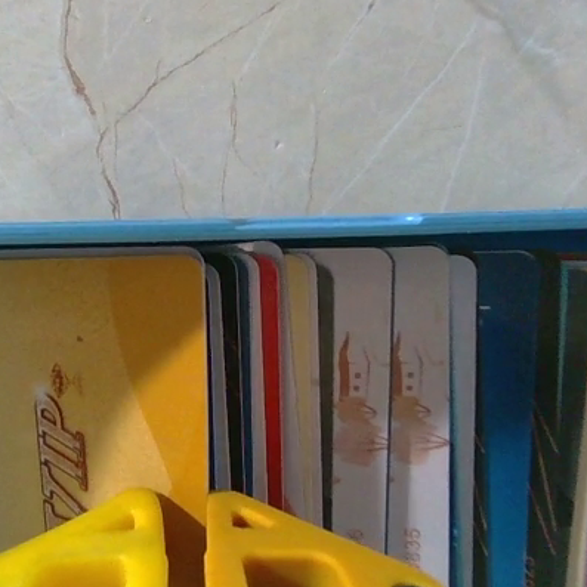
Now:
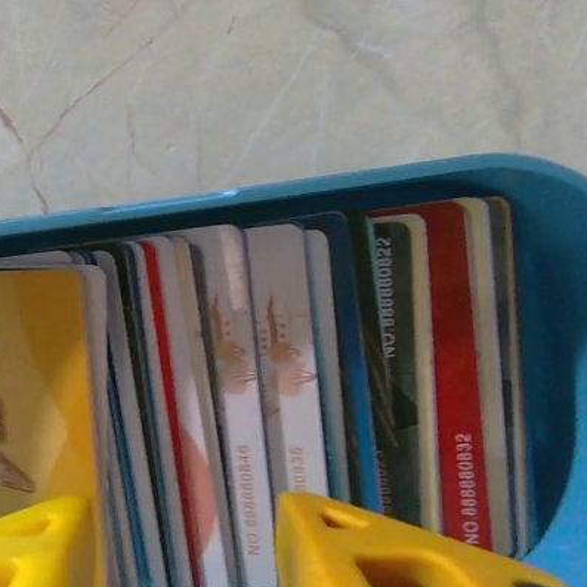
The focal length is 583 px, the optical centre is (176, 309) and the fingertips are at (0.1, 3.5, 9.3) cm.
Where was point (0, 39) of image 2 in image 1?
out of view
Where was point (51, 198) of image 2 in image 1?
[123, 190]
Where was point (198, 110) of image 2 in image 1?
[320, 101]
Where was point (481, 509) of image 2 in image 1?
out of view
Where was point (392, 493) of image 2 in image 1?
out of view
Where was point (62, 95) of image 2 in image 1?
[154, 62]
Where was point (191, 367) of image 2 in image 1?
[301, 422]
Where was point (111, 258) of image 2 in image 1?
[216, 273]
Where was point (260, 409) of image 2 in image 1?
[386, 485]
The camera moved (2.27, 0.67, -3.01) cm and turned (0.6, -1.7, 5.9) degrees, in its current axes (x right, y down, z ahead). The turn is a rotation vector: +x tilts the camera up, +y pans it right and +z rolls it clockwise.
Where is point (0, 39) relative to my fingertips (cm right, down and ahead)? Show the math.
Match in image 1: out of view, so can't triangulate
Estimated depth ~ 14.4 cm
Right of the camera = (x - centre x) * depth / focal length = (0 - 176) * 14.4 / 583 = -4.3 cm
Down from the camera = (y - centre y) * depth / focal length = (39 - 309) * 14.4 / 583 = -6.7 cm
From the fingertips = (right, down, depth) - fingertips = (-4.3, -6.7, 14.4) - (0.1, 3.5, 9.3) = (-4.4, -10.2, 5.1) cm
Would the fingertips close on that exact spot? no
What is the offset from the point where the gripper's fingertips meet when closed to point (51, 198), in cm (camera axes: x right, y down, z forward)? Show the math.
Match in image 1: (123, 190)
Lens distortion: small
With the camera's turn undone = (123, 190) rotated by (-0.6, 1.7, -5.9) degrees = (129, 202)
Disparity in x = 129 - 51 = 78 px
Pixels from centre = 129 - 176 = -47 px
Depth = (focal length * move right - pixels from centre * move ahead) / disparity = (583 * 2.27 - (-47) * (-3.01)) / 78 = (1323.41 - 141.47) / 78 = 1181.94 / 78 = 15.2 cm
Right of the camera = (x - centre x) * depth / focal length = (51 - 176) * 15.2 / 583 = -3.3 cm
Down from the camera = (y - centre y) * depth / focal length = (198 - 309) * 15.2 / 583 = -2.9 cm
From the fingertips = (right, down, depth) - fingertips = (-3.3, -2.9, 15.2) - (0.1, 3.5, 9.3) = (-3.4, -6.4, 5.9) cm
Would the fingertips close on that exact spot? no
